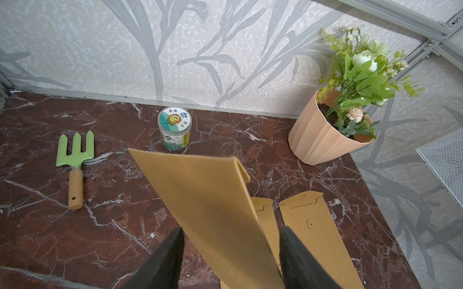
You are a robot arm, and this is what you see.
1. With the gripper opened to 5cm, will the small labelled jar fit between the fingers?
No.
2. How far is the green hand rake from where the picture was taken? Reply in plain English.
It's 37.7cm away.
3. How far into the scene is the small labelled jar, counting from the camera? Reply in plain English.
Maybe 42.2cm.
